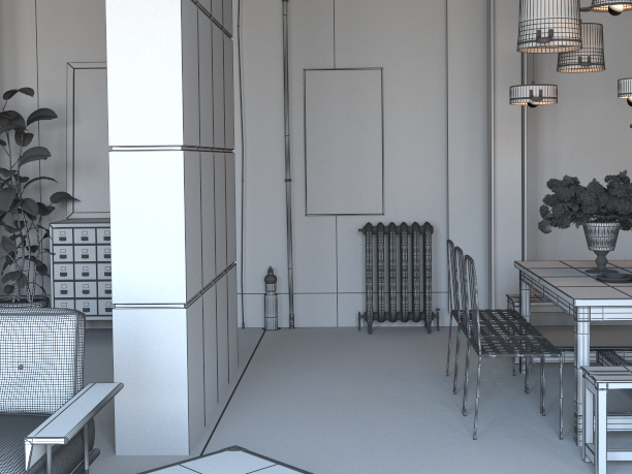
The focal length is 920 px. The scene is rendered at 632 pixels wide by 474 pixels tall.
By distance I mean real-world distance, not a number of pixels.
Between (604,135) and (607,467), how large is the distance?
4.15m

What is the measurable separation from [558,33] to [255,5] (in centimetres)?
341

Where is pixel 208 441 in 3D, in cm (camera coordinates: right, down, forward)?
(-59, 112, 509)

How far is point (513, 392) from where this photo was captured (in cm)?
601

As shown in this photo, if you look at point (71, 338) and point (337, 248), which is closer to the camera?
point (71, 338)

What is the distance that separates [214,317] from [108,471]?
135cm

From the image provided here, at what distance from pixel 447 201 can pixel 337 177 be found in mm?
1028

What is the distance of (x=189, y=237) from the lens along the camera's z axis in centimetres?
488

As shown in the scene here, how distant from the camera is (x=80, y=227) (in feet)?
25.5

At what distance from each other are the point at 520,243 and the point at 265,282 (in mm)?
2293

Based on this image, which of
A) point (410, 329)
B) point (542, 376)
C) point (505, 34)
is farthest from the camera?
point (410, 329)

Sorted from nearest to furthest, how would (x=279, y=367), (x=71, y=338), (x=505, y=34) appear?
(x=71, y=338) → (x=279, y=367) → (x=505, y=34)

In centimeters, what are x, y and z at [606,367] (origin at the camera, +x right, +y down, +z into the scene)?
(146, 65, 462)

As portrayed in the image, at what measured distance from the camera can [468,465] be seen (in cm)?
463

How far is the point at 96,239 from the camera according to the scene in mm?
7770

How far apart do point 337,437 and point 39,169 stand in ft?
15.0

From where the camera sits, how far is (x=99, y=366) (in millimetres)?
6974

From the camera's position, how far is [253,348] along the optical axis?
753 cm

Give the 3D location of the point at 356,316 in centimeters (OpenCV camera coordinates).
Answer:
(37, 72, 841)

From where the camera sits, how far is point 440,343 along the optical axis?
7.63 m

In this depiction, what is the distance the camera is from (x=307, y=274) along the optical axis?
8.40 m

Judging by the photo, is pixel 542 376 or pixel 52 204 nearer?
pixel 542 376

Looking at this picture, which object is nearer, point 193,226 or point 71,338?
point 71,338
